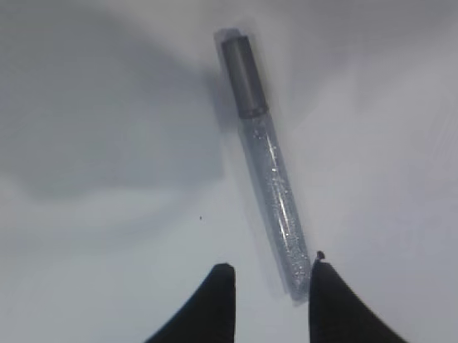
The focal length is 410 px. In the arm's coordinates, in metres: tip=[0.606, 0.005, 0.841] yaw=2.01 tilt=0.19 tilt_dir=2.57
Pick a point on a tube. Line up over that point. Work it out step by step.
Tube: at (263, 171)
Going straight down, the gripper lands at: (246, 211)
Error right in the picture: about 0.007 m
Error up in the picture: about 0.020 m
Picture right, in the arm's axes = (cos(yaw), sin(yaw)) = (cos(2.01), sin(2.01)) = (-0.425, 0.905)
Picture up, in the arm's axes = (-sin(yaw), cos(yaw)) = (-0.905, -0.425)
Move = error right * picture right + error up * picture up = 0.007 * (-0.425, 0.905) + 0.020 * (-0.905, -0.425) = (-0.021, -0.002) m
Target = tip + move = (0.606, 0.005) + (-0.021, -0.002) = (0.585, 0.003) m
Length of the move = sqrt((-0.021)^2 + (-0.002)^2) = 0.021 m
Lined up to begin with (within 0.02 m)? 0.021 >= 0.02, so no
